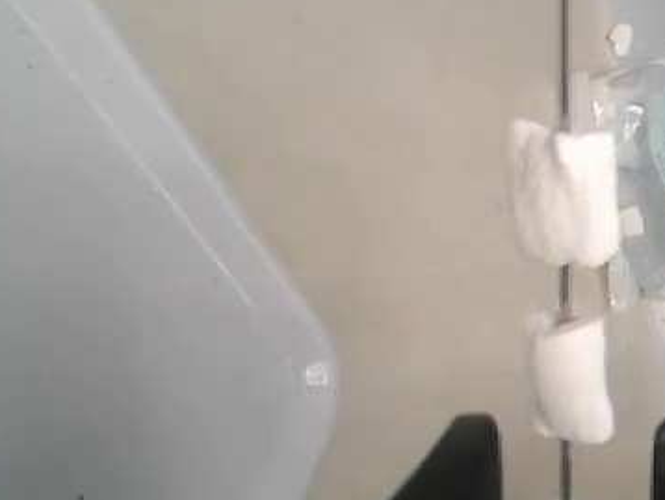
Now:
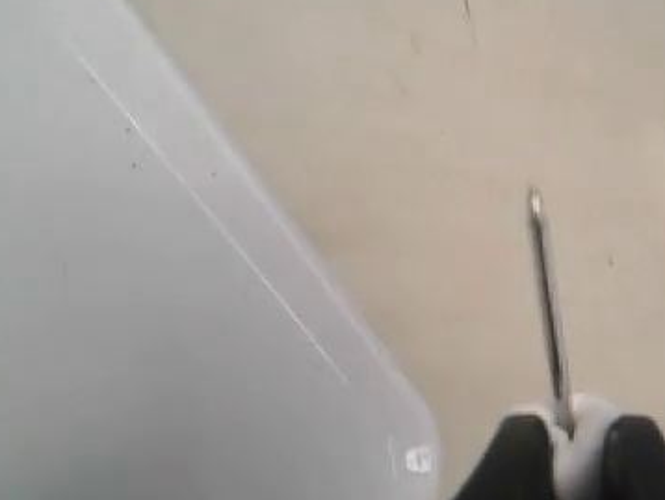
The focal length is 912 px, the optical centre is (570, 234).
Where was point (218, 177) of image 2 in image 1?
[116, 85]
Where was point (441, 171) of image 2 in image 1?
[335, 103]
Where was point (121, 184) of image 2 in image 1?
[19, 83]
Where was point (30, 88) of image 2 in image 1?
out of view
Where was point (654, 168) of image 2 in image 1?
[541, 121]
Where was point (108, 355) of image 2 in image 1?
[8, 251]
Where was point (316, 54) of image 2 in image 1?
out of view
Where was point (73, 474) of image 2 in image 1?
out of view
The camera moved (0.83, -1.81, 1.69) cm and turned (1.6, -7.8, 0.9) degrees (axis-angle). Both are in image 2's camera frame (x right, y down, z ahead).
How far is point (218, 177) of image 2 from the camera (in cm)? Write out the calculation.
In image 1: (116, 85)
Lens distortion: small
Without the rotation = (116, 85) rotated by (-1.6, 7.8, -0.9) degrees = (261, 124)
Parallax in y = 124 - 177 = -53 px
Pixels from centre = 124 - 234 = -110 px
Depth = (focal length * move down - pixels from centre * move ahead) / parallax = (912 * (-1.81) - (-110) * 1.69) / (-53) = (-1650.72 - (-185.9)) / (-53) = -1464.82 / (-53) = 27.6 cm
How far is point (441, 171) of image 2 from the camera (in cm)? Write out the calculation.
In image 1: (335, 103)
Lens distortion: small
Without the rotation = (335, 103) rotated by (-1.6, 7.8, -0.9) degrees = (463, 135)
Parallax in y = 135 - 171 = -36 px
Pixels from centre = 135 - 234 = -99 px
Depth = (focal length * move down - pixels from centre * move ahead) / parallax = (912 * (-1.81) - (-99) * 1.69) / (-36) = (-1650.72 - (-167.31)) / (-36) = -1483.41 / (-36) = 41.2 cm
